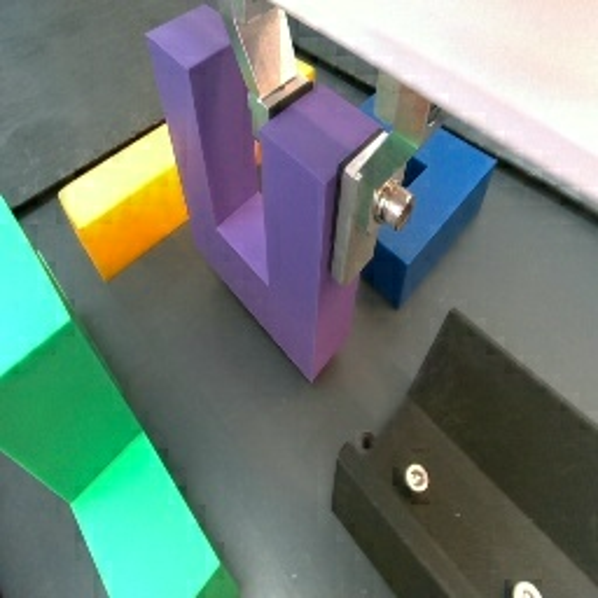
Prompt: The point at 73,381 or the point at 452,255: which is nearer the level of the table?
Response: the point at 452,255

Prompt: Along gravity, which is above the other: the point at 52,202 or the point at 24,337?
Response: the point at 24,337

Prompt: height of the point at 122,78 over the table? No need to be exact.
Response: 3 cm

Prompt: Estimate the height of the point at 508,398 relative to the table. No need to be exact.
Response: 3 cm

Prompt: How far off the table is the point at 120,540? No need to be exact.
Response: 4 cm

